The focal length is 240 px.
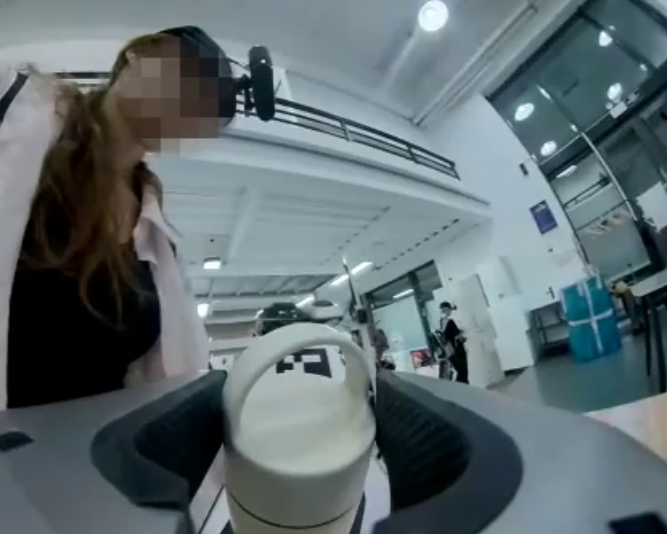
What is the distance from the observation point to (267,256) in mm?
3687

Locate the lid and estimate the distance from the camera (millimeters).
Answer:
(298, 464), 71 millimeters

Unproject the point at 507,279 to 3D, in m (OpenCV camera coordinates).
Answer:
(2.703, 0.213, 3.440)

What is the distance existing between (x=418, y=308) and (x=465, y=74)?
4542 millimetres

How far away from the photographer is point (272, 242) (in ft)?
10.957

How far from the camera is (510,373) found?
10.276 ft

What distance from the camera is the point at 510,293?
3.380 m

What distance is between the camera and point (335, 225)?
3.355 meters

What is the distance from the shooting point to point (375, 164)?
7.837 feet

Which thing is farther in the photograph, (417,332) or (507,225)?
(417,332)

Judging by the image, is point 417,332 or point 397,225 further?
point 417,332

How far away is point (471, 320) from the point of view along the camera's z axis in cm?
371.8

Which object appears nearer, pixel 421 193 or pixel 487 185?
pixel 421 193

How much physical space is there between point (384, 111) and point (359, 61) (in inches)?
41.54

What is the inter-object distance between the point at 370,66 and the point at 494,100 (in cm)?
236.2

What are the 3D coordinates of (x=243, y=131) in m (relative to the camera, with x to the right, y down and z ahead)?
(-0.679, -1.056, 1.629)

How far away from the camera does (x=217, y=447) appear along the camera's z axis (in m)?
0.076

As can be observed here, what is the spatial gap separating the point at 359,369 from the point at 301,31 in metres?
4.489
